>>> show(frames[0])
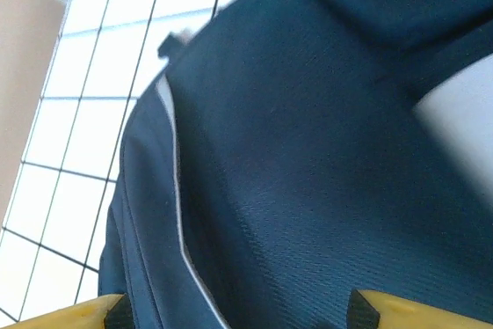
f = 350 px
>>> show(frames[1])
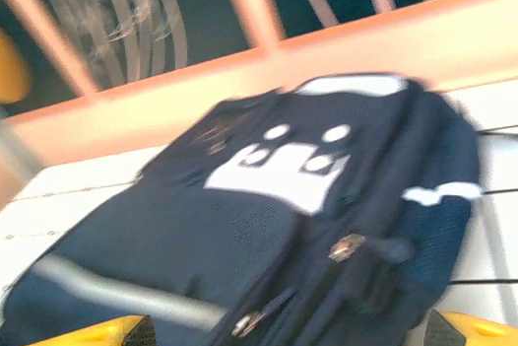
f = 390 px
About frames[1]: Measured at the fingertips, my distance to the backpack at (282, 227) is 15 centimeters.
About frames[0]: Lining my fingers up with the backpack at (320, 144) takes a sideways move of 4 centimeters to the right.
